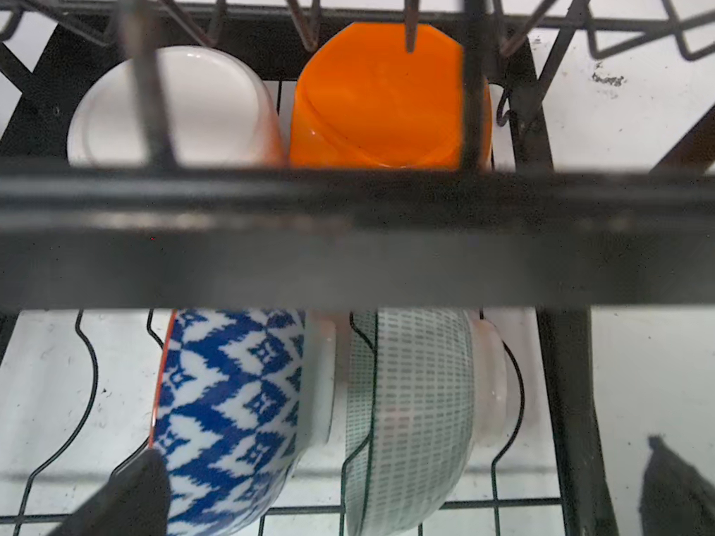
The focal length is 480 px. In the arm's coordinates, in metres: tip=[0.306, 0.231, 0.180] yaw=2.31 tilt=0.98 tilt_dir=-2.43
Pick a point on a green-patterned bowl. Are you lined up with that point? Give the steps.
Green-patterned bowl: pixel (415, 414)
Where the gripper would land if it went straight down: (393, 478)
Gap right in the picture: about 0.006 m
Gap up in the picture: about 0.017 m
Picture right, in the arm's axes = (cos(yaw), sin(yaw)) = (cos(2.31), sin(2.31)) = (-0.674, 0.739)
Picture up, in the arm's axes = (-sin(yaw), cos(yaw)) = (-0.739, -0.674)
Move = gap right * picture right + gap up * picture up = 0.006 * (-0.674, 0.739) + 0.017 * (-0.739, -0.674) = (-0.017, -0.007) m
New position = tip + move = (0.306, 0.231) + (-0.017, -0.007) = (0.289, 0.224) m
Length of the move = sqrt((-0.017)^2 + (-0.007)^2) = 0.018 m
Lined up (within 0.02 m)? 0.018 < 0.02, so yes
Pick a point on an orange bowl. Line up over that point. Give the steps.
Orange bowl: pixel (378, 107)
Where the gripper would land if it went straight down: (393, 478)
Gap right in the picture: about -0.009 m
Gap up in the picture: about 0.143 m
Picture right, in the arm's axes = (cos(yaw), sin(yaw)) = (cos(2.31), sin(2.31)) = (-0.674, 0.739)
Picture up, in the arm's axes = (-sin(yaw), cos(yaw)) = (-0.739, -0.674)
Move = gap right * picture right + gap up * picture up = -0.009 * (-0.674, 0.739) + 0.143 * (-0.739, -0.674) = (-0.100, -0.103) m
New position = tip + move = (0.306, 0.231) + (-0.100, -0.103) = (0.206, 0.128) m
Length of the move = sqrt((-0.100)^2 + (-0.103)^2) = 0.144 m
Lined up before the move (within 0.02 m)? 0.144 >= 0.02, so no
